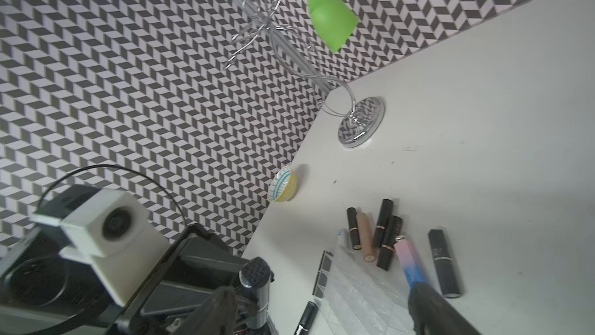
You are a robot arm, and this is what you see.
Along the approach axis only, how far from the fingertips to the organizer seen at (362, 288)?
15.1 centimeters.

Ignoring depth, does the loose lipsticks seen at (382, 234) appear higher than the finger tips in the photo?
Yes.

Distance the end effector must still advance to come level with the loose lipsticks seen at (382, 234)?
19.6 centimeters.

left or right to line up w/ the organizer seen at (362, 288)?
Right.

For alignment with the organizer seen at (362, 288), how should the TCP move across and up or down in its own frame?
7.5 centimeters right, then 20.2 centimeters down.

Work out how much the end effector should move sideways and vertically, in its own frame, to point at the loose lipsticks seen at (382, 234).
10.9 centimeters right, then 14.6 centimeters down.

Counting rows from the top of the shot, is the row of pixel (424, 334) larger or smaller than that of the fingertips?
Larger.

